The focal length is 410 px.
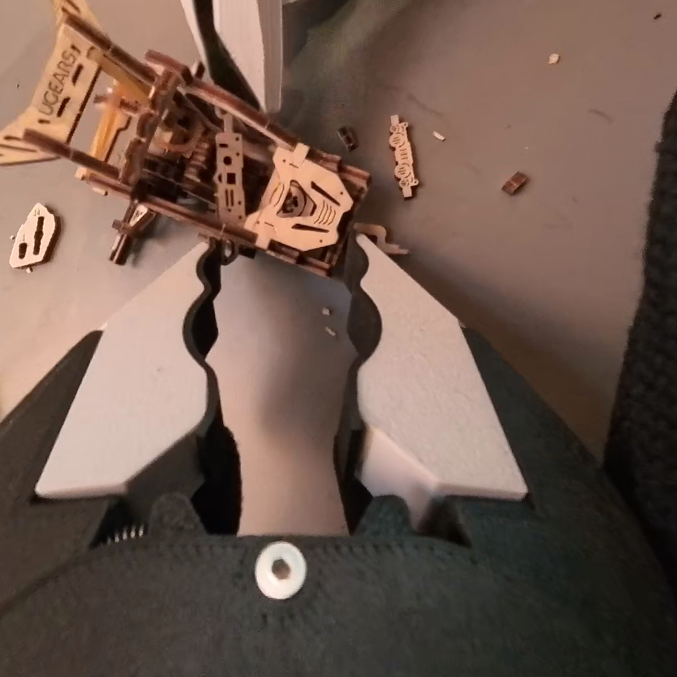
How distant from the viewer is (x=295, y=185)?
0.126 m

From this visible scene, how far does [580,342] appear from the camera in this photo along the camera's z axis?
0.143m

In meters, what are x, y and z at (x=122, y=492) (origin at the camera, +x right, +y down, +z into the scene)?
(-0.033, 0.023, 0.061)

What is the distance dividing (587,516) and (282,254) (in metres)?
0.098

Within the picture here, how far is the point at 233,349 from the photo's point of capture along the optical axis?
0.524 ft

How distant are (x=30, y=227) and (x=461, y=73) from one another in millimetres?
198

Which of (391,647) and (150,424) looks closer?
(391,647)

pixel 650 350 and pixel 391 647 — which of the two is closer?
pixel 391 647

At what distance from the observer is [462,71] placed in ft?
0.492

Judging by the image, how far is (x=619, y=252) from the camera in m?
0.142

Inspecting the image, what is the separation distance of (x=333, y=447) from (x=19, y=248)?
0.169 meters

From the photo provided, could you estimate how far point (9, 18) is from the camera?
185mm

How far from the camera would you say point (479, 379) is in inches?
3.38

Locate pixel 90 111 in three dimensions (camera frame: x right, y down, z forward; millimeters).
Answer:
(-120, -110, 173)

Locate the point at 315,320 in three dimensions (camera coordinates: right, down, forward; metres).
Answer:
(-0.009, -0.008, 0.155)

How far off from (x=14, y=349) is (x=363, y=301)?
17.3 centimetres

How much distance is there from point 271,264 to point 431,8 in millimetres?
118

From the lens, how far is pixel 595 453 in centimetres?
14.2

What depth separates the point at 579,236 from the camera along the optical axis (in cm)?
14.4

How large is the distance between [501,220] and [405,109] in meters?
0.056
